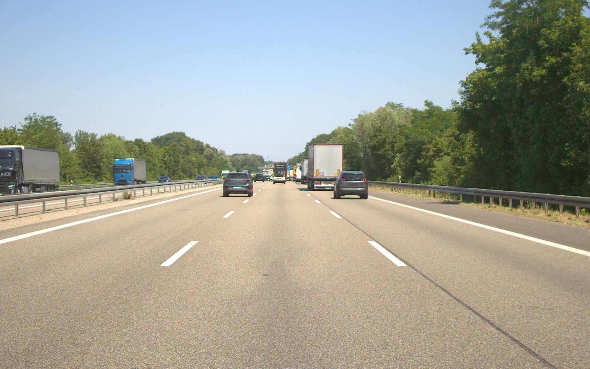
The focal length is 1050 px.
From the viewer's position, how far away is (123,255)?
1871 cm

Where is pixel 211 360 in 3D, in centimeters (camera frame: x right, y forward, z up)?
(-66, 856, -145)

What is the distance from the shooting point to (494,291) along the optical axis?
13523 millimetres

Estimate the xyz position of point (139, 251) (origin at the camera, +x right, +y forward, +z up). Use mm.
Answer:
(-2851, 19495, -1294)

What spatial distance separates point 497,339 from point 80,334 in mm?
3846

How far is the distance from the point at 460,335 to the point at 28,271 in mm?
8018

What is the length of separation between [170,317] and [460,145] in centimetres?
6979

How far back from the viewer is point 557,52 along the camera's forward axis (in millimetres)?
48205

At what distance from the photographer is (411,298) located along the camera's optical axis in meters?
12.6

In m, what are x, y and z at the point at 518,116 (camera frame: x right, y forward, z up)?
(11.92, 55.55, 3.36)

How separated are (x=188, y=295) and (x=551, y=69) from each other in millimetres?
37410

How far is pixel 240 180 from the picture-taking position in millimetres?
63279

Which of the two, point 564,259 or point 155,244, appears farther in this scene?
point 155,244

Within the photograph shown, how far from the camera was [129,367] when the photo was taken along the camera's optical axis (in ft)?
26.8

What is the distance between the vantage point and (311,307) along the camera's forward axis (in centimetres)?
1183

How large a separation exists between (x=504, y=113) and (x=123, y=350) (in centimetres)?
5269

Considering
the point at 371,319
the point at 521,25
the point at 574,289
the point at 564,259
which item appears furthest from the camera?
the point at 521,25

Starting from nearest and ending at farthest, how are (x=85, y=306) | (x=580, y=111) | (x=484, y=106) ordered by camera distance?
(x=85, y=306) → (x=580, y=111) → (x=484, y=106)

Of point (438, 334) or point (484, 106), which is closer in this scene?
point (438, 334)

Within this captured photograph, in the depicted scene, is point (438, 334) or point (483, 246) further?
point (483, 246)

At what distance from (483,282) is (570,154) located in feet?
116

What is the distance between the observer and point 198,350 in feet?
29.2

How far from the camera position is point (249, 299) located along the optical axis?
41.0 ft
